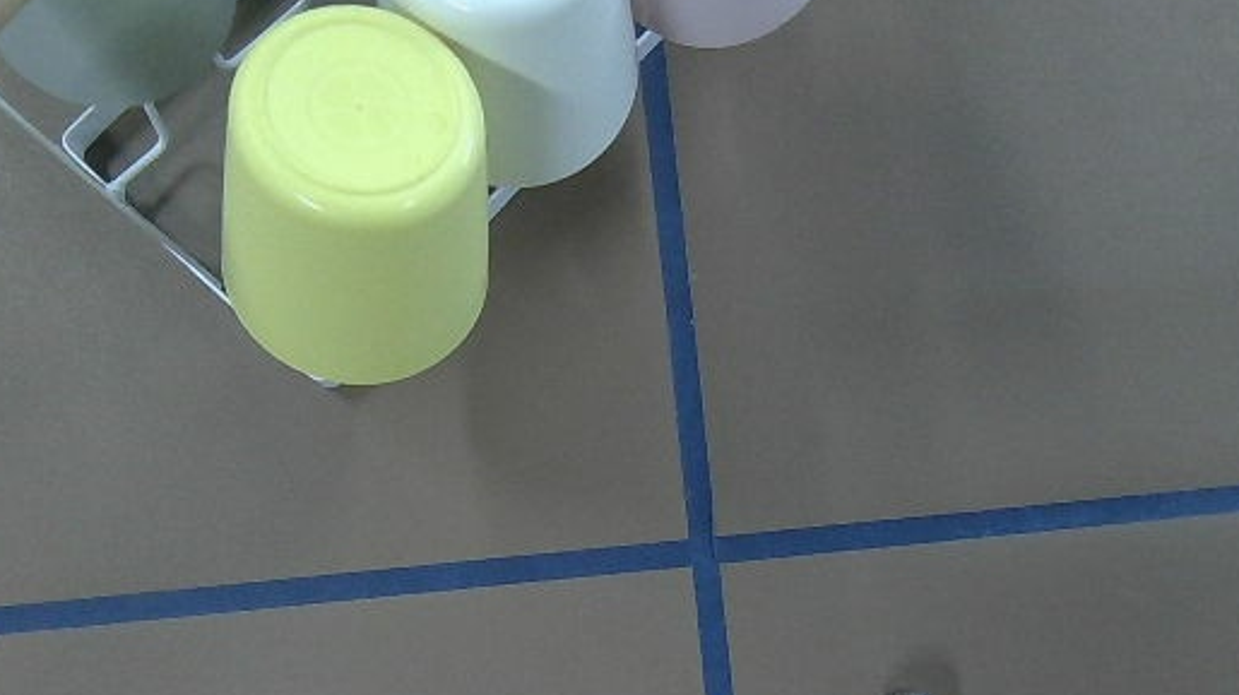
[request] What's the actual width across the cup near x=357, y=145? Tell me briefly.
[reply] About 6.1 centimeters, judging by the image.
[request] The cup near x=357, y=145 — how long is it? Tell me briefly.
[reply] Probably 9.7 centimeters.
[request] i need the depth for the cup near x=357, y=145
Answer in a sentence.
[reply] It's 25.1 centimeters away.
